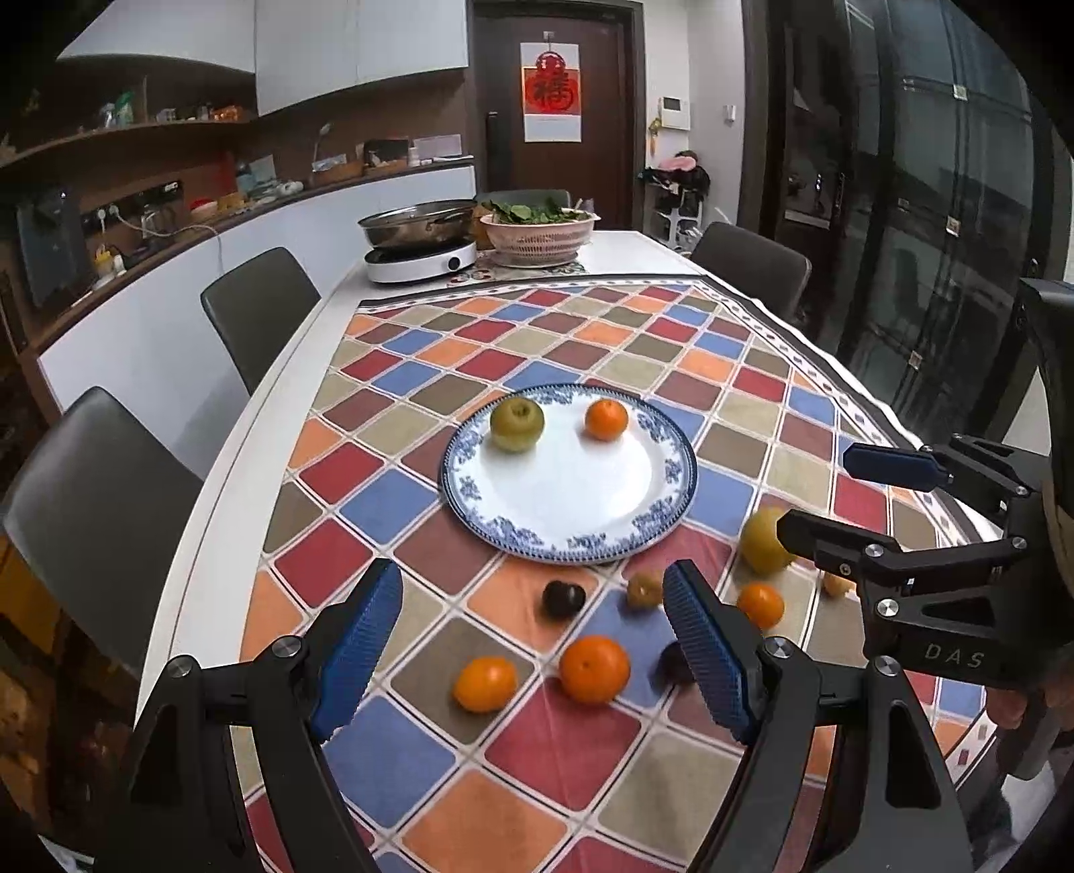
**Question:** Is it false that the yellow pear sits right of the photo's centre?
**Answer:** no

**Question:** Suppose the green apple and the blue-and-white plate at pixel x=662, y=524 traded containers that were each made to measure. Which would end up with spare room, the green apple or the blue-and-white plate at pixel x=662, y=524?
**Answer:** the green apple

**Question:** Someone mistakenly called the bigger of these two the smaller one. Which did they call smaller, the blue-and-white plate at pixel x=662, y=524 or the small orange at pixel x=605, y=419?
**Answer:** the blue-and-white plate

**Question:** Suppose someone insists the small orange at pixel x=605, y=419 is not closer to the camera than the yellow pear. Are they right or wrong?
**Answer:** right

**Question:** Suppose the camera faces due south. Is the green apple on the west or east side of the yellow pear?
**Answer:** east

